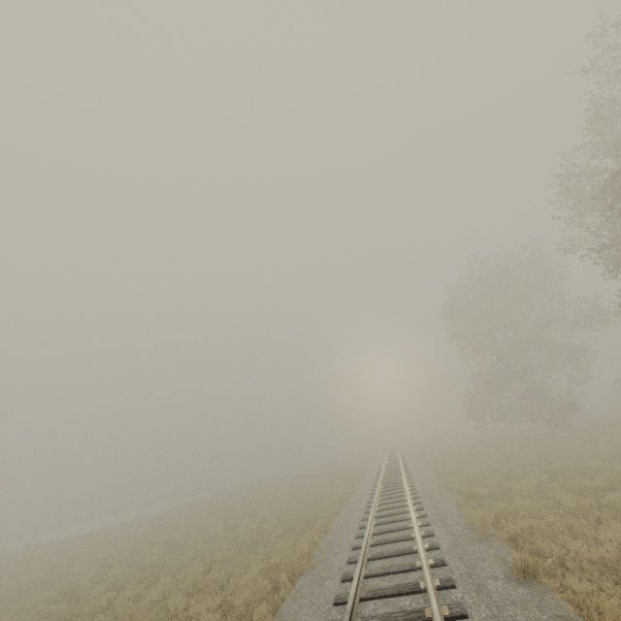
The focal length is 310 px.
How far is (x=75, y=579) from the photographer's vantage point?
15.0 meters

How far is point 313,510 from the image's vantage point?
17766 millimetres

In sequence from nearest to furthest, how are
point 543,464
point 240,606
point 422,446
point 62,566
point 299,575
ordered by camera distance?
point 240,606 < point 299,575 < point 543,464 < point 62,566 < point 422,446

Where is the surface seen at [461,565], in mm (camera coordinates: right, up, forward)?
(3413, -5761, 7023)

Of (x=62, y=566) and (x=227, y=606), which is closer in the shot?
(x=227, y=606)

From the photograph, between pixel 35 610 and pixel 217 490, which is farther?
pixel 217 490

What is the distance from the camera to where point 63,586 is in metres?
13.0

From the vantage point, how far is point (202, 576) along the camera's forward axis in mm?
11203

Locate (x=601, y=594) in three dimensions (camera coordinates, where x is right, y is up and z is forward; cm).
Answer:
(548, -536, 586)

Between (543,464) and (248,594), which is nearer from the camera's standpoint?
(248,594)

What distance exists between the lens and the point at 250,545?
13.1 meters

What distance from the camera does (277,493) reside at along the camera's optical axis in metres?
28.6

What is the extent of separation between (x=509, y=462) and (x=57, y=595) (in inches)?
928

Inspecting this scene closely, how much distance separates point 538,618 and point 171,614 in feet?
31.4

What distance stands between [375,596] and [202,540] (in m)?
14.7

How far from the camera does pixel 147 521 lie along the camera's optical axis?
96.9 feet

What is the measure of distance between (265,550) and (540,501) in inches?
393

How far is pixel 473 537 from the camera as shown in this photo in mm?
8773

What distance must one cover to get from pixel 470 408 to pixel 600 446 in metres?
12.2

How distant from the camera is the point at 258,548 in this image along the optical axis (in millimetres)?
13188

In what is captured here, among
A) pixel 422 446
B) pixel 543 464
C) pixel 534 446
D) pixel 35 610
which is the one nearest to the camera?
pixel 35 610

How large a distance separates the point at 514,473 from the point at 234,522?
16.2 metres
